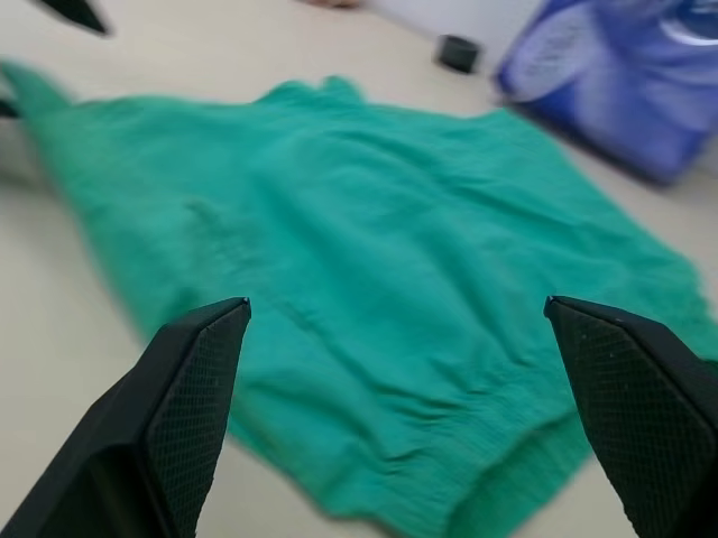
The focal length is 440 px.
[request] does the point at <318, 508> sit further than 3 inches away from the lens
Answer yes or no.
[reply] Yes.
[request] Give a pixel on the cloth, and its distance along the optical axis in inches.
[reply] <370, 280>, 9 inches
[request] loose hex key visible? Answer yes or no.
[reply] No.
